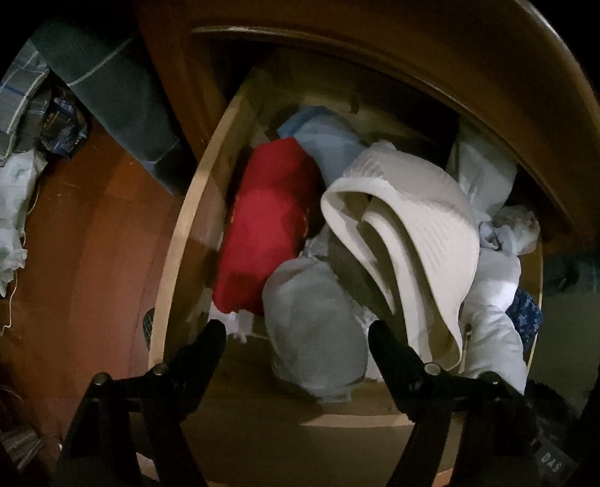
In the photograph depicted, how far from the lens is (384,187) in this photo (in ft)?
0.309

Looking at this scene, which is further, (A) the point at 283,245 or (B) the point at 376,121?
(B) the point at 376,121

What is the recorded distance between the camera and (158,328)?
112 mm

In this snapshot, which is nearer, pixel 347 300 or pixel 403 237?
pixel 403 237

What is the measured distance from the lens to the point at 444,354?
11.8 centimetres

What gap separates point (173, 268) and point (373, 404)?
15.8 centimetres

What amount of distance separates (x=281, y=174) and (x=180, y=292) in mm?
97

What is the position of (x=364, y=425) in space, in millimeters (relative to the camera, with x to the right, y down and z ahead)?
(44, 110, 117)

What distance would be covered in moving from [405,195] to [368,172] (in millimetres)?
21

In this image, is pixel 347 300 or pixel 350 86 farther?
pixel 350 86

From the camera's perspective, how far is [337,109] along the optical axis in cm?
22.1

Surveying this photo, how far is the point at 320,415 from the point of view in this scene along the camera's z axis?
0.386 ft

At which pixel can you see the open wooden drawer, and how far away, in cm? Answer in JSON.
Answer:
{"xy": [180, 240], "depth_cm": 12.0}

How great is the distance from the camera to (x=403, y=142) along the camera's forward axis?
226 mm

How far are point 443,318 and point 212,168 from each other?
16.0cm

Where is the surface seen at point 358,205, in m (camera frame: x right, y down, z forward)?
(0.029, -0.025, 0.103)

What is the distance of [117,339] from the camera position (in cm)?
41.3

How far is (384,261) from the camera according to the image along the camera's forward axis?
0.354ft
